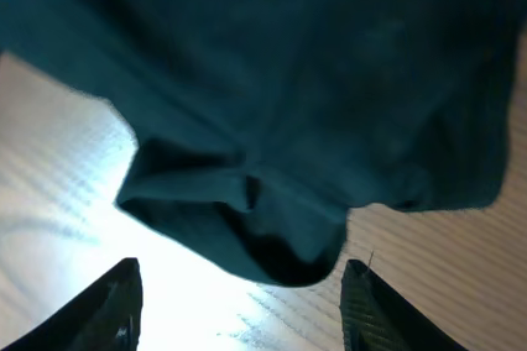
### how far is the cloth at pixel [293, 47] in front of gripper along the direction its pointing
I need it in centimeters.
Counting only the direction the gripper points, the cloth at pixel [293, 47] is ahead of the jaw tips by 12.2 cm.

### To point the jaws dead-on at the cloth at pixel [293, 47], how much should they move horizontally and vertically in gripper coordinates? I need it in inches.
To line the gripper up with the cloth at pixel [293, 47] in its own frame, it should move 0.9 in right and 1.3 in up.

